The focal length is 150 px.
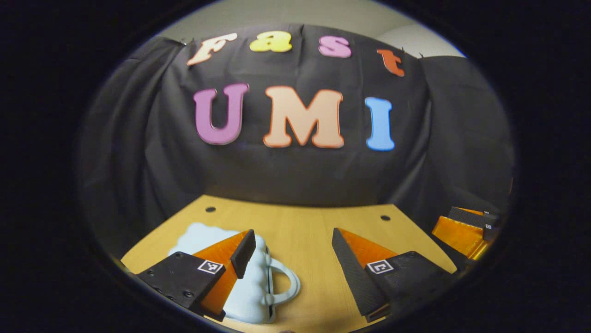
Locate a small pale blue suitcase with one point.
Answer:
(254, 289)

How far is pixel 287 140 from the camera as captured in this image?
63.8cm

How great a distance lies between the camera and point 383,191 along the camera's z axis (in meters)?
0.73

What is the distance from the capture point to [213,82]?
1.767 feet

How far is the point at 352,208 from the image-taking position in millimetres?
698

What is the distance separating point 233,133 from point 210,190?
1.313ft

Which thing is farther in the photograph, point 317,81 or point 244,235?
point 317,81

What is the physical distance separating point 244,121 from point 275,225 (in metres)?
0.52

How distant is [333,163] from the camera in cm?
67.5

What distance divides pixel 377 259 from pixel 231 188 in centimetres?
77.3

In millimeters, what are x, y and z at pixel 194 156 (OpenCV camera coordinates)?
(-545, -81, 665)

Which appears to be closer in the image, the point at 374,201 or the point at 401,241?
the point at 401,241

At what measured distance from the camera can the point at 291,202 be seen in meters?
0.75

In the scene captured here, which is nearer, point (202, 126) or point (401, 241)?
point (401, 241)

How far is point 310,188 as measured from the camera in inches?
28.46

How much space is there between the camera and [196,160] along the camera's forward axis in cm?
67.5

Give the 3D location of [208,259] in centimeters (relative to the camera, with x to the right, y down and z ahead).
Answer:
(-5.9, 7.1, 7.1)

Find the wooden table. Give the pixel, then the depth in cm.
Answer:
[300, 222], 58.5 cm

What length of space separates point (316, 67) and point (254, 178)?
0.70 metres
